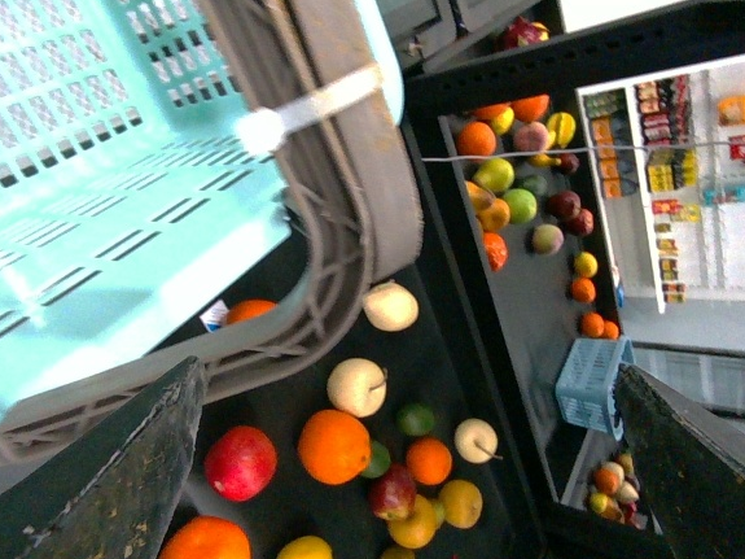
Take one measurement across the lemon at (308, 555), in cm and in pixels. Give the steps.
Real size ~ 7.0 cm
Endpoints: (277, 555), (331, 555)
Size in the image = 331 - 277 = 54 px
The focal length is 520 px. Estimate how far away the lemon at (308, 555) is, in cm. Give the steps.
Distance = focal length * real size / size in the image = 520 * 7.0 / 54 = 67.4 cm
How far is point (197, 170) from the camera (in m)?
0.290
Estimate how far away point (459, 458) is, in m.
1.018
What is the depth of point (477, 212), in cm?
102.6
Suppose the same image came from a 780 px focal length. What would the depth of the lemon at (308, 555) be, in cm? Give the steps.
Distance = focal length * real size / size in the image = 780 * 7.0 / 54 = 101.1 cm
